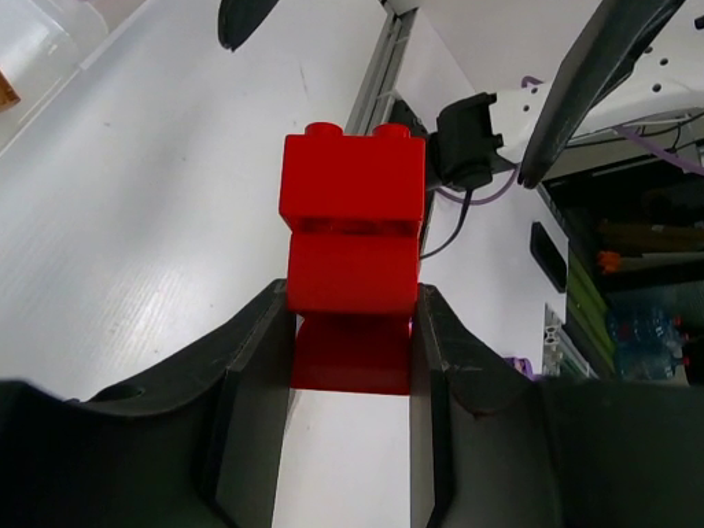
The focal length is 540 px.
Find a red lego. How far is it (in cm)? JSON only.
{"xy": [354, 189], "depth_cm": 12.0}
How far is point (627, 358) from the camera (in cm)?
432.0
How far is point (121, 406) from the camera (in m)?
0.062
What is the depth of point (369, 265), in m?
0.130
